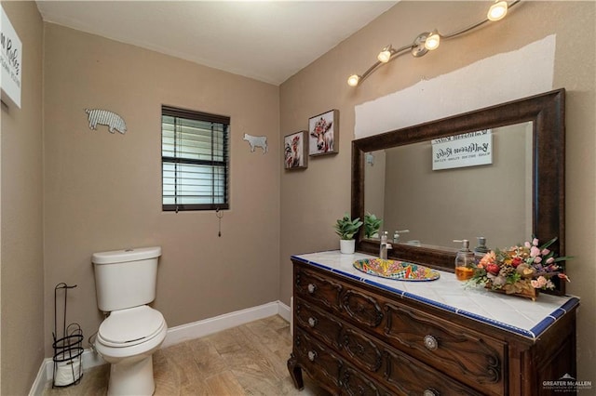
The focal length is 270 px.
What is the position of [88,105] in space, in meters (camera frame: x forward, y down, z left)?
(2.01, -0.69, 1.55)

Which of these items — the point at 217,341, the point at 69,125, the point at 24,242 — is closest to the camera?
the point at 24,242

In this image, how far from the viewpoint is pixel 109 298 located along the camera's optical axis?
6.31 feet

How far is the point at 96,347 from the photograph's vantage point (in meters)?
1.59

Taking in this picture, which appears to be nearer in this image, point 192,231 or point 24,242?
point 24,242

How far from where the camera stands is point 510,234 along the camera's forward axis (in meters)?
1.25

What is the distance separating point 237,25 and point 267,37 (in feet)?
0.82

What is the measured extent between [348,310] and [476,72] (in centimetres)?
137

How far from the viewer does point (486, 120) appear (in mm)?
1306

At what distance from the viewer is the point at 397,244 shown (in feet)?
5.54

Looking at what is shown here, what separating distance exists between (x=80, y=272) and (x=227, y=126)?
5.50 ft

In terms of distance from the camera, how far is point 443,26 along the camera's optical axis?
150 cm

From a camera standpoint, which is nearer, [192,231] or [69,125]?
[69,125]

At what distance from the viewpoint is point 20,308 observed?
55.8 inches

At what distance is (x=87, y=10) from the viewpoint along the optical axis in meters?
1.80

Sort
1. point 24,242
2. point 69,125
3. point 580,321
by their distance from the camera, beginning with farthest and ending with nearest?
1. point 69,125
2. point 24,242
3. point 580,321

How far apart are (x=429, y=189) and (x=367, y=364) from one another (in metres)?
0.99

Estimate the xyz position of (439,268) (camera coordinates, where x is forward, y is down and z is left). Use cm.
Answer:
(145, 38, -75)

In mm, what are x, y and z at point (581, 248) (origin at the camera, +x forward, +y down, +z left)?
(1066, 200, -1115)

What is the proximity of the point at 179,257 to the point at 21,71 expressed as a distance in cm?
158

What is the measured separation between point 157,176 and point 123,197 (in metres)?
0.30

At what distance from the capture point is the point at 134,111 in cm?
218

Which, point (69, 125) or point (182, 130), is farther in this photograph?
point (182, 130)
